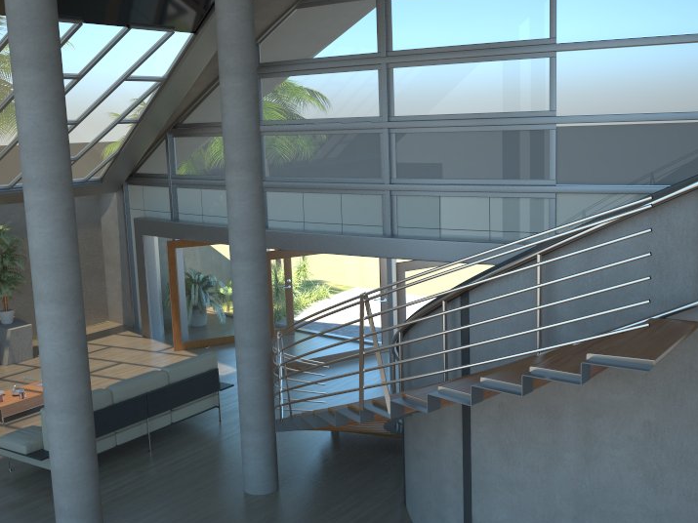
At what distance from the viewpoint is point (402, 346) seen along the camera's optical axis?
8093 mm

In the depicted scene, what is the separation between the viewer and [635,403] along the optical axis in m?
5.70

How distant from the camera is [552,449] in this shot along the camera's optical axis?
6231 millimetres

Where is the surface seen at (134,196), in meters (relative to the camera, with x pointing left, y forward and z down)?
(4.12, 16.77, -1.25)

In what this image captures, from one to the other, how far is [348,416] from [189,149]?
10006 millimetres

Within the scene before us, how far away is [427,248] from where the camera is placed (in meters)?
11.9

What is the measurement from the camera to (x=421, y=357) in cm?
527

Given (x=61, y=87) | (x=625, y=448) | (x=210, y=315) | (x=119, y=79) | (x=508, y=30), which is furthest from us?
(x=210, y=315)

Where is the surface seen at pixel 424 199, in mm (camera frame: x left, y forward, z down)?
(-1059, 12165, -872)

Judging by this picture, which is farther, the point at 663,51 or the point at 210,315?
the point at 210,315

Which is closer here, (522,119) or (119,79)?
(522,119)

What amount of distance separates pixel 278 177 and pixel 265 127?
81 centimetres

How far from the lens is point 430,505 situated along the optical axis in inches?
308

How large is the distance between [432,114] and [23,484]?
6.92 m

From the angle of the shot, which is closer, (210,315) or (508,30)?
(508,30)

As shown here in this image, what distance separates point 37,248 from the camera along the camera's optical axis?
6.96 metres

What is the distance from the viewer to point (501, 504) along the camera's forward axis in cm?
674

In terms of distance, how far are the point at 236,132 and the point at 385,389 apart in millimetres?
3937

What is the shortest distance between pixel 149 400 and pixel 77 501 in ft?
11.0

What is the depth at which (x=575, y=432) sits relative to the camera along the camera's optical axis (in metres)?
6.06

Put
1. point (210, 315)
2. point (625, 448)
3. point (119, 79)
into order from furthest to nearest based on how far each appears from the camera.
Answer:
1. point (210, 315)
2. point (119, 79)
3. point (625, 448)

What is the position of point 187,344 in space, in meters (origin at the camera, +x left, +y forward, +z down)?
(2.87, 15.53, 1.49)

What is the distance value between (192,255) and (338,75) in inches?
179
